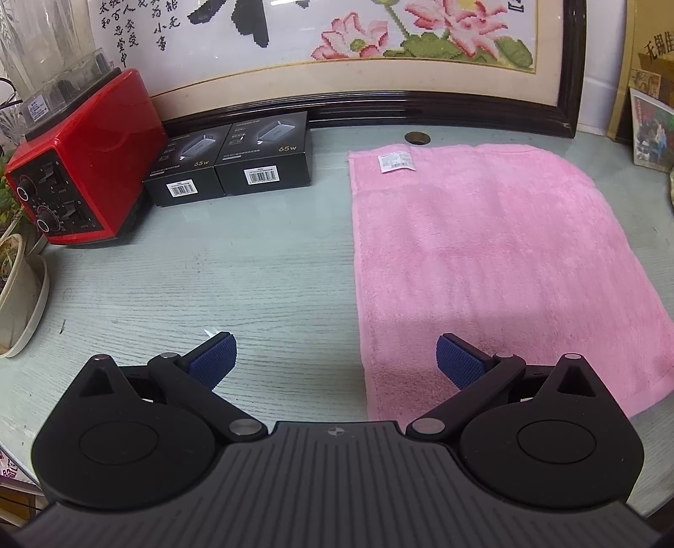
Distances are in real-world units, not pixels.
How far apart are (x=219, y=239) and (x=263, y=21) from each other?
12.06 inches

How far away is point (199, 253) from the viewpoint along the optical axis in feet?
1.014

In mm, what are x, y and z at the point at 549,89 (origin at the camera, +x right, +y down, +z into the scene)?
(327, -267, 352)

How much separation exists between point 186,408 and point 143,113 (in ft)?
1.343

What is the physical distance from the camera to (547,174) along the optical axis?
0.325 meters

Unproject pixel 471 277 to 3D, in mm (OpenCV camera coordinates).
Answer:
(113, 13, 252)

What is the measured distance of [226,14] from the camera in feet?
1.042

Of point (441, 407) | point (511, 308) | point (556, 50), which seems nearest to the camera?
point (441, 407)

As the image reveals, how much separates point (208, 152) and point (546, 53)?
502 millimetres

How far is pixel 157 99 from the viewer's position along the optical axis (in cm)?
39.7

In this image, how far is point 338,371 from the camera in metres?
0.228

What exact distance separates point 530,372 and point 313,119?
1.405 ft

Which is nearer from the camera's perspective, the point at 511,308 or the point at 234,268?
the point at 511,308

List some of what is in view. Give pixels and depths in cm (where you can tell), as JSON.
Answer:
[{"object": "pink towel", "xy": [485, 261], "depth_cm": 25.9}, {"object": "white label", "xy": [395, 162], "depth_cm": 35.1}, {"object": "red appliance", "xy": [84, 160], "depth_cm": 23.5}, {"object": "plant pot", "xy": [17, 295]}]

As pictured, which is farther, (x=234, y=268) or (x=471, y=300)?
(x=234, y=268)

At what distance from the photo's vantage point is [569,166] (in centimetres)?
32.0

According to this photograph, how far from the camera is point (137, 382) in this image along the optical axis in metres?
0.080

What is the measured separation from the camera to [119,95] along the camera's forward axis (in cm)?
26.9
